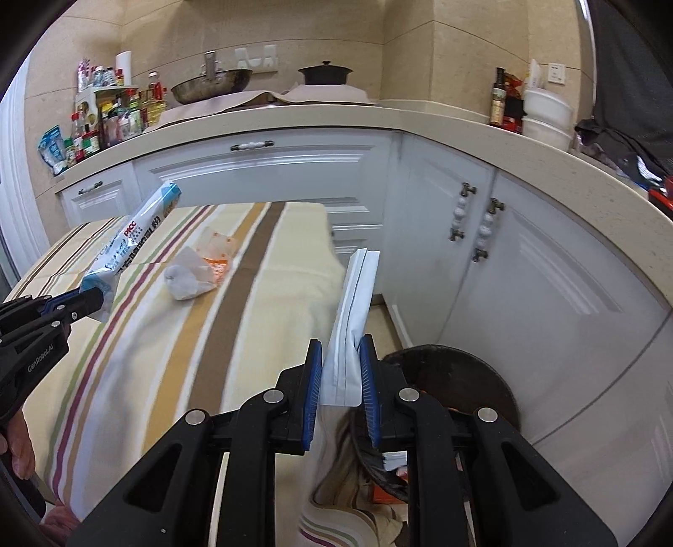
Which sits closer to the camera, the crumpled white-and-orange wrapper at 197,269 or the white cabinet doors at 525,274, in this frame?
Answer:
crumpled white-and-orange wrapper
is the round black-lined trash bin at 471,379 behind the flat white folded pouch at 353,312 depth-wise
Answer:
Yes.
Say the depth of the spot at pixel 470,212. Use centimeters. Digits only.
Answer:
41.8
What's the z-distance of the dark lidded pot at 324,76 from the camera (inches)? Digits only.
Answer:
26.9
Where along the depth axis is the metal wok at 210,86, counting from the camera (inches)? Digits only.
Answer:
22.7
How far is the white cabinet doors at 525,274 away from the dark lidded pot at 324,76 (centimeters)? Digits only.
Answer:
86.2
